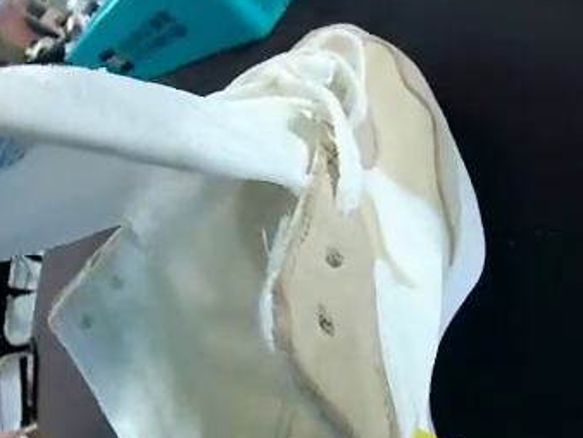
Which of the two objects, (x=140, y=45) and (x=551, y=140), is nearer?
(x=551, y=140)

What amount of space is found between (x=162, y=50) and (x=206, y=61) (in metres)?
0.066

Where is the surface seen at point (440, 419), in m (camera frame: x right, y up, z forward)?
(0.066, -0.092, 0.138)

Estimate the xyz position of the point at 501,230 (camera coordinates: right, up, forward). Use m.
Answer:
(0.097, -0.002, 0.151)

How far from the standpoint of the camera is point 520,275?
13.9 cm

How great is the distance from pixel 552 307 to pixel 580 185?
6.3 cm

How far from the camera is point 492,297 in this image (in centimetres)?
14.3

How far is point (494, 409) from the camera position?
0.125 metres

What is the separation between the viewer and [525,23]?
17.9 cm

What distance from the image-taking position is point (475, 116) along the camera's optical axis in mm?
179

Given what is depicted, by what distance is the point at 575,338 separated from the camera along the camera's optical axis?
0.373 feet

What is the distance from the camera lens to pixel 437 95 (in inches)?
7.80

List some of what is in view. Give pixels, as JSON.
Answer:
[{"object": "shoe", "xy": [247, 299]}]

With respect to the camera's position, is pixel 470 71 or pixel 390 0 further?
pixel 390 0

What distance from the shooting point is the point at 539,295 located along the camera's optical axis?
0.428 ft

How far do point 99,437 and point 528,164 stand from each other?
0.492m

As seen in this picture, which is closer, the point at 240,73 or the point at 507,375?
the point at 507,375

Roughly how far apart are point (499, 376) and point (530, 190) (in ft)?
0.301
